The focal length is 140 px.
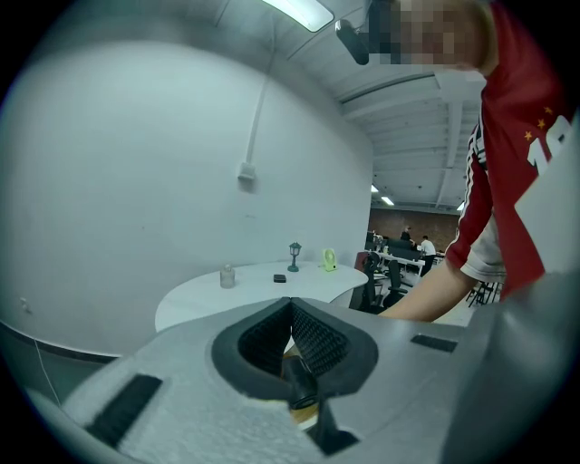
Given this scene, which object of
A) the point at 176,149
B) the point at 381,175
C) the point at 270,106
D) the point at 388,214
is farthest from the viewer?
the point at 388,214

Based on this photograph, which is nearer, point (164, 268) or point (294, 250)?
point (164, 268)

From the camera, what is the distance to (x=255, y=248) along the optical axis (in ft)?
2.957

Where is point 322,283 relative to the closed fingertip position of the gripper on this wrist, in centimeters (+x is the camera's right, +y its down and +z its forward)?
(17.9, 24.4, 64.0)

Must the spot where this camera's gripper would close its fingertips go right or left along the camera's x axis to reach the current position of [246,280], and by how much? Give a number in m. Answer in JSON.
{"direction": "left", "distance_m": 0.234}

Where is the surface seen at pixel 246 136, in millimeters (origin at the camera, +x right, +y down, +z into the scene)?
(-271, -607, 746)

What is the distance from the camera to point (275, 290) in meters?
0.616

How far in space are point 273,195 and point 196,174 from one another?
0.499 m

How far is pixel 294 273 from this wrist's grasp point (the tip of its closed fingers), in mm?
771

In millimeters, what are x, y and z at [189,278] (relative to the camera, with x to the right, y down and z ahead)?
(-563, 266, 652)

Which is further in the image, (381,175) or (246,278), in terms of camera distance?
(381,175)

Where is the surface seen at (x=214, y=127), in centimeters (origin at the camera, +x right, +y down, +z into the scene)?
(-43.4, -60.3, 61.7)

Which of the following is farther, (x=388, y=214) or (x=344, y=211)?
(x=388, y=214)

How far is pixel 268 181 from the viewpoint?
0.894m

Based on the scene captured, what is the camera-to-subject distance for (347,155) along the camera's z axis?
1472 millimetres

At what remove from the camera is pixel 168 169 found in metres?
0.521

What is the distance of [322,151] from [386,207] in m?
4.951

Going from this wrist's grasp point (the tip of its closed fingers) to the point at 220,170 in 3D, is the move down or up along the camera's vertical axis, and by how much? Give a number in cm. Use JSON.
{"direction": "up", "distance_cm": 40.2}

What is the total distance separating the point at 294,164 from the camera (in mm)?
1008

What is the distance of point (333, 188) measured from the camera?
1.352 meters

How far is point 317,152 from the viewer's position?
45.14 inches

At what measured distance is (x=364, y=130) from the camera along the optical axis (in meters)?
1.739

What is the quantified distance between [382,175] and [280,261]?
3931 millimetres

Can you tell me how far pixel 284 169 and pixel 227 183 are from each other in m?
0.432

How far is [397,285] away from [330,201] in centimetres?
163.3

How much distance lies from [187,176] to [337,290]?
99.8cm

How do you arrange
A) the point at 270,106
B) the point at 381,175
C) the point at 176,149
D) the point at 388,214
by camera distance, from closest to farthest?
the point at 176,149 < the point at 270,106 < the point at 381,175 < the point at 388,214
